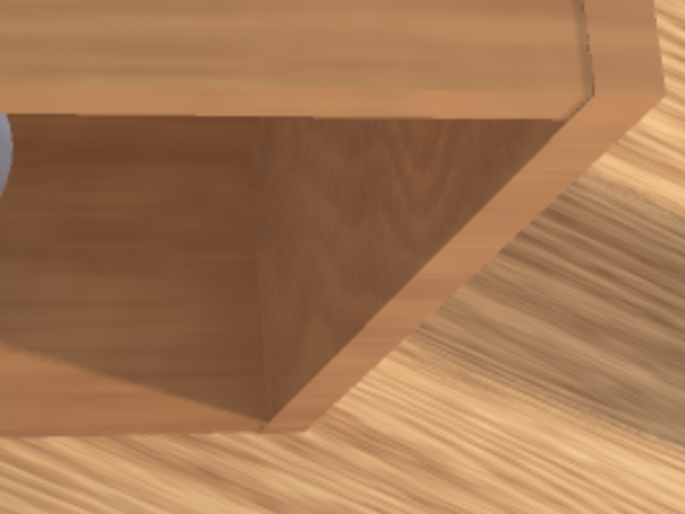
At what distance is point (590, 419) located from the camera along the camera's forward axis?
2.350 feet

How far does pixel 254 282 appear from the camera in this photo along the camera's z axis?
0.69 m

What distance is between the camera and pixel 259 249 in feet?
2.24

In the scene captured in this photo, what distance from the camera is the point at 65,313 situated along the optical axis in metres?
0.67

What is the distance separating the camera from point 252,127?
2.274 ft

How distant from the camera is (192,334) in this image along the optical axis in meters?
0.68
